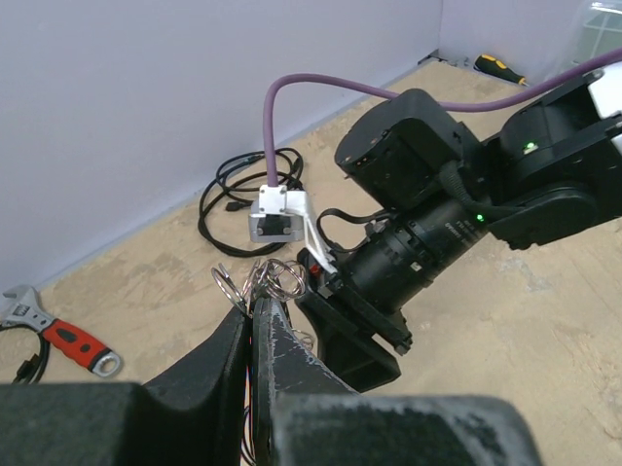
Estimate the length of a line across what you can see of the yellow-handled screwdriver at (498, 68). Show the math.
Physical span ≈ 9.6 cm
Endpoints: (475, 60), (524, 77)
Span in the image = √((524 − 475)² + (77 − 60)²) = 52 px
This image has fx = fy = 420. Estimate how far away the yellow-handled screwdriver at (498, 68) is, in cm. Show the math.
Distance = focal length × physical span / span in the image = 420 × 9.6 / 52 = 77.5 cm
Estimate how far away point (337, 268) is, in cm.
30.7
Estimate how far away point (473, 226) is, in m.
0.27
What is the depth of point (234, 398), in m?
0.09
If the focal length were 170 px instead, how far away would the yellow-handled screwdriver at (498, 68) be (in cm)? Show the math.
Distance = focal length × physical span / span in the image = 170 × 9.6 / 52 = 31.4 cm
